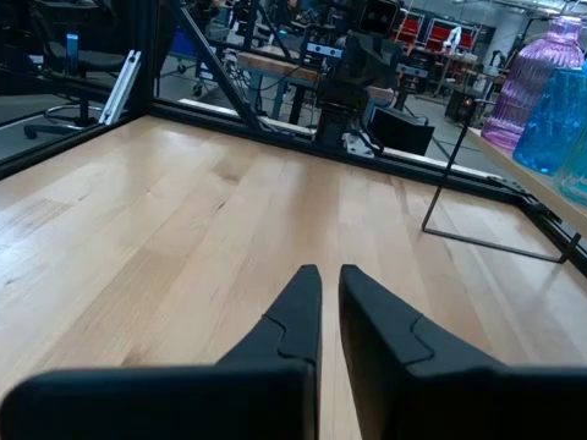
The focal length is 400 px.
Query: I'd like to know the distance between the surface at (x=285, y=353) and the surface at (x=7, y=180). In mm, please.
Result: My estimate is 489 mm.
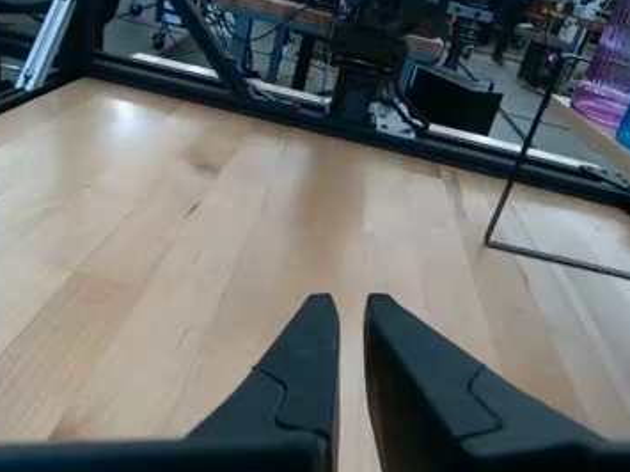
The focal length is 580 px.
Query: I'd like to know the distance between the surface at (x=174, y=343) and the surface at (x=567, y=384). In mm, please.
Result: My estimate is 255 mm.
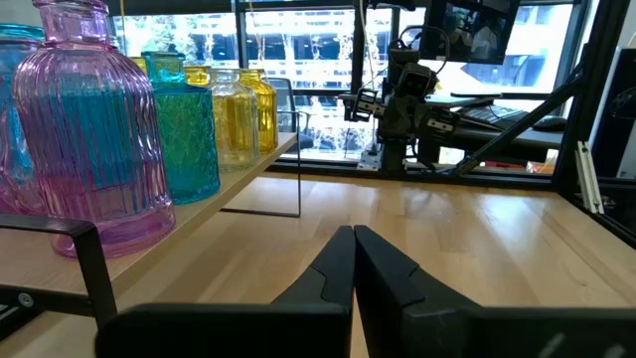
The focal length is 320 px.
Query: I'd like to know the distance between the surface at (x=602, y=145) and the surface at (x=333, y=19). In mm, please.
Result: My estimate is 1328 mm.
